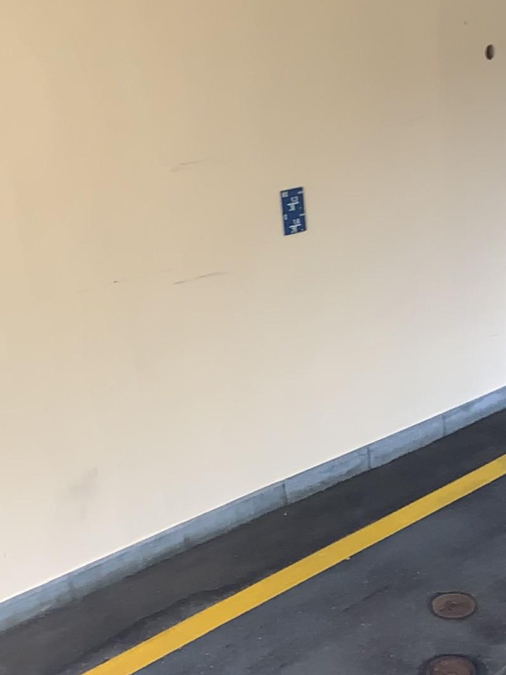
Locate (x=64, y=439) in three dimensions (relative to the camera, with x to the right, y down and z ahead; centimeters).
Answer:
(-86, 46, 458)

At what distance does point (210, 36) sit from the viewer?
15.2 ft

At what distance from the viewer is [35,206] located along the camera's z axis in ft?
14.1

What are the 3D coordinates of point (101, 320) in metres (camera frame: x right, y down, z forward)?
(-0.69, -0.07, 4.59)

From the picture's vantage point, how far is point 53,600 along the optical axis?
4.67 m

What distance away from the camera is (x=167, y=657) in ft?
13.8

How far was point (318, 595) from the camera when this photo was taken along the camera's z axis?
4.55m

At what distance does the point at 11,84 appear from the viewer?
4.14 m

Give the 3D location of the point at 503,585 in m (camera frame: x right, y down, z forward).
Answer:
(1.12, 1.11, 4.39)

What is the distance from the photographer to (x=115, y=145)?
4.47 meters

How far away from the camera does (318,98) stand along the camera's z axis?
501 cm

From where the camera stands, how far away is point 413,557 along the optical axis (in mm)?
4760
